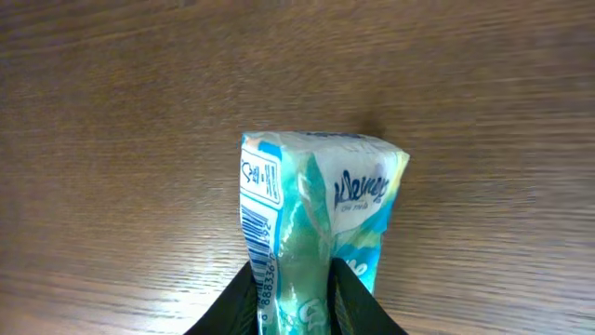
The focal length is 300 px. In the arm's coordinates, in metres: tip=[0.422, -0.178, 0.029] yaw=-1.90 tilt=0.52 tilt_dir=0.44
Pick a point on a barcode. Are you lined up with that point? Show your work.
Barcode: at (256, 244)
Going straight down, the gripper lands at: (295, 275)
Gap right in the picture ≈ -0.004 m
Gap up in the picture ≈ 0.015 m
Picture right, in the arm's axes = (cos(yaw), sin(yaw)) = (cos(-1.90), sin(-1.90)) = (-0.323, -0.946)
Picture up, in the arm's axes = (-sin(yaw), cos(yaw)) = (0.946, -0.323)
Move = gap right * picture right + gap up * picture up = -0.004 * (-0.323, -0.946) + 0.015 * (0.946, -0.323) = (0.015, -0.001) m
Goal = tip + move = (0.422, -0.178) + (0.015, -0.001) = (0.437, -0.179) m
Length of the move = sqrt(0.015^2 + (-0.001)^2) = 0.015 m
Lined up (within 0.02 m)? 0.015 < 0.02, so yes
